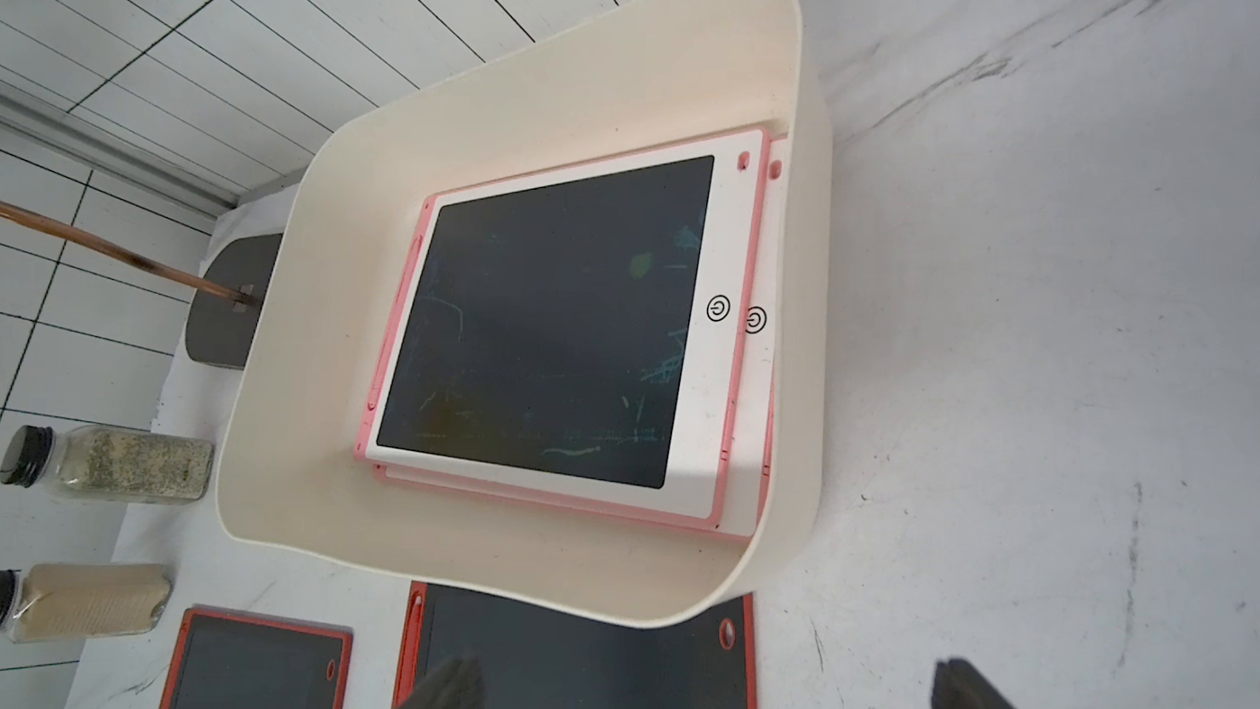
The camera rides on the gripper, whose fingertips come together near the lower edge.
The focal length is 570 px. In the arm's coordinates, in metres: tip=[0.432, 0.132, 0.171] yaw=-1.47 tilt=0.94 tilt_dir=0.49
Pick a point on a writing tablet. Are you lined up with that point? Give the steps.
Writing tablet: pixel (553, 387)
Where the gripper would land, going straight down: (884, 645)
Gap right in the picture ≈ -0.164 m
Gap up in the picture ≈ 0.115 m
Picture right, in the arm's axes = (cos(yaw), sin(yaw)) = (cos(-1.47), sin(-1.47)) = (0.101, -0.995)
Picture up, in the arm's axes = (-sin(yaw), cos(yaw)) = (0.995, 0.101)
Move = gap right × picture right + gap up × picture up = -0.164 × (0.101, -0.995) + 0.115 × (0.995, 0.101) = (0.098, 0.175) m
New position = tip + move = (0.432, 0.132) + (0.098, 0.175) = (0.530, 0.307) m
Distance to move = √(0.098² + 0.175²) = 0.201 m
Lined up (within 0.02 m)? 0.201 ≥ 0.02, so no
